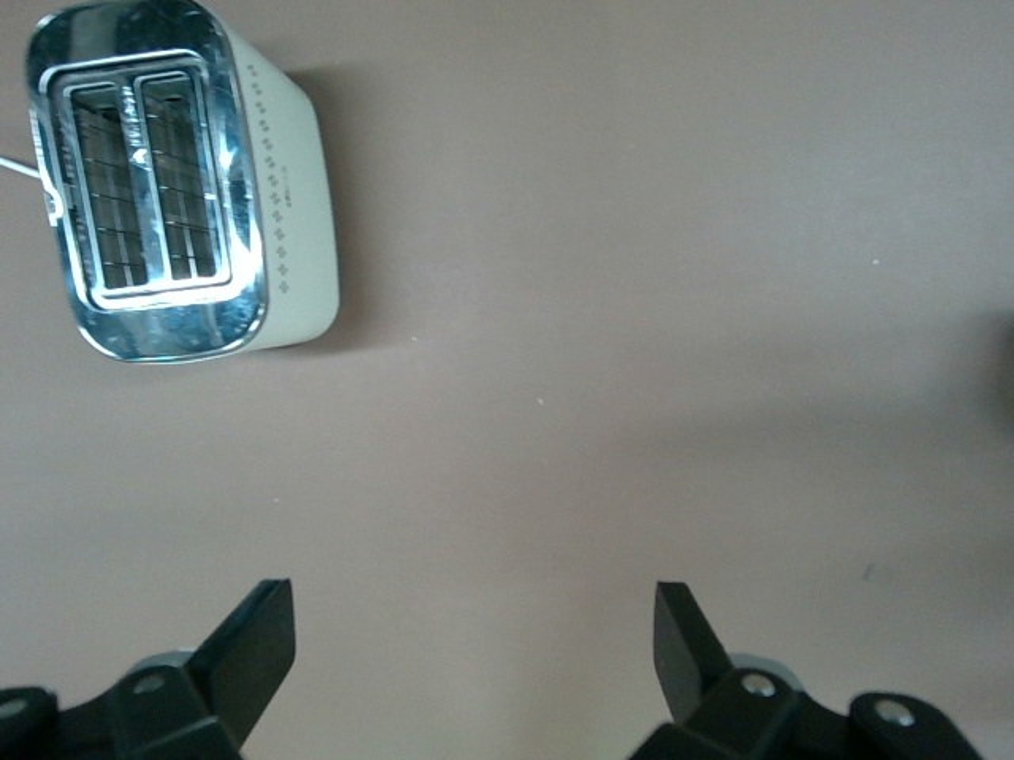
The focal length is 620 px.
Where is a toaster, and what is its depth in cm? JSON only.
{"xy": [181, 154], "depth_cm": 46.1}
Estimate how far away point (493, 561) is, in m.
0.639
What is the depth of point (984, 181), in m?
0.557
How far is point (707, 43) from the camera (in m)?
0.556
